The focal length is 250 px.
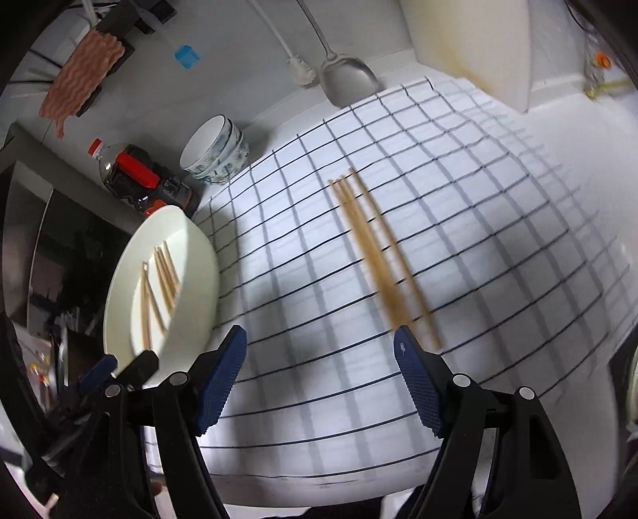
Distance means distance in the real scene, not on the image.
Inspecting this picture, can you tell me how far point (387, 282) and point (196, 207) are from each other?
15.52 inches

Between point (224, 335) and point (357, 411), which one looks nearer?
point (357, 411)

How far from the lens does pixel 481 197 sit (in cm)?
21.3

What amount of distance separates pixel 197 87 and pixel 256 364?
460 mm

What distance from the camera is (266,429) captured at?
21.5cm

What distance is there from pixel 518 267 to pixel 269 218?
0.304 m

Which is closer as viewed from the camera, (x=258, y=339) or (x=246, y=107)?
(x=258, y=339)

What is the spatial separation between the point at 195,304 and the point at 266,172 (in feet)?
0.731

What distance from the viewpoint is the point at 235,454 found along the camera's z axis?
0.213 m

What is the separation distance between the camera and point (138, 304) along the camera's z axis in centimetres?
37.3

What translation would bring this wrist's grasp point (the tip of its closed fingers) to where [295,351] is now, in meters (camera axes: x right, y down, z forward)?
(-0.026, 0.044, 0.110)

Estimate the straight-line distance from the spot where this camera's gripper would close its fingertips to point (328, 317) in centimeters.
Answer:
11.1

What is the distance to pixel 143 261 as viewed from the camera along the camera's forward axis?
395mm

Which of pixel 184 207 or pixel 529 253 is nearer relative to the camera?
pixel 529 253

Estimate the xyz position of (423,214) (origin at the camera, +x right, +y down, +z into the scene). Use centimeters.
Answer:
(10.8, -6.1, 23.7)

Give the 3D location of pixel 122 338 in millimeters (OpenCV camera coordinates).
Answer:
(-370, 124, 336)

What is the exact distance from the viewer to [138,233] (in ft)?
1.188

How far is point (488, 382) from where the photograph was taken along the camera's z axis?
0.153 m

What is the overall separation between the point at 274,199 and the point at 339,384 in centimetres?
25.6

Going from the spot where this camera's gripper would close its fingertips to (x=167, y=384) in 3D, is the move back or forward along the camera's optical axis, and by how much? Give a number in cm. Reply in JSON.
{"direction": "back", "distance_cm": 6.1}

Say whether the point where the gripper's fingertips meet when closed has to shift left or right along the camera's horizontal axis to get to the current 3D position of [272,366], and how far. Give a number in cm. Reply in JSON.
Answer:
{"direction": "left", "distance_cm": 5.2}

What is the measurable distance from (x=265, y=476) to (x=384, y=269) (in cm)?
25.4

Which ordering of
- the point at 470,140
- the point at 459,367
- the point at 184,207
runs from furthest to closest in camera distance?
the point at 184,207
the point at 470,140
the point at 459,367

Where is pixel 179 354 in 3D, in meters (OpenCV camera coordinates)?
(-0.165, 0.096, 0.242)

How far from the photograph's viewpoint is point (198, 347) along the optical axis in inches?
10.58

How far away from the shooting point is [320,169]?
1.050ft

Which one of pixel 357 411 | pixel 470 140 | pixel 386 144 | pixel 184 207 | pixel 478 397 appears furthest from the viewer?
pixel 184 207
